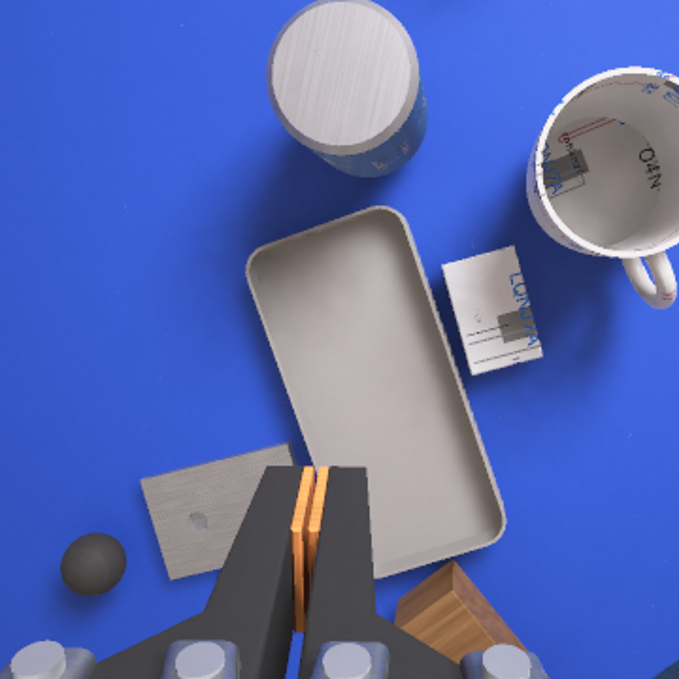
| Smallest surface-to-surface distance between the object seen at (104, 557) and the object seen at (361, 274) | 140 mm |
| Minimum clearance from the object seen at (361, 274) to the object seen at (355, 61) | 19 mm |
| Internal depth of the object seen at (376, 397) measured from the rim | 18 mm |
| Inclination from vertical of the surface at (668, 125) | 2° |
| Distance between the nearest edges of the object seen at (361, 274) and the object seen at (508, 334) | 8 mm |
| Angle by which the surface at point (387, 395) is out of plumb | 90° |
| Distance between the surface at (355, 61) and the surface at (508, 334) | 181 mm |
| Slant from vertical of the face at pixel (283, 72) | 90° |
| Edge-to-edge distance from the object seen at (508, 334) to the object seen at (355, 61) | 65 mm |
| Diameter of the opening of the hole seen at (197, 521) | 13 mm |
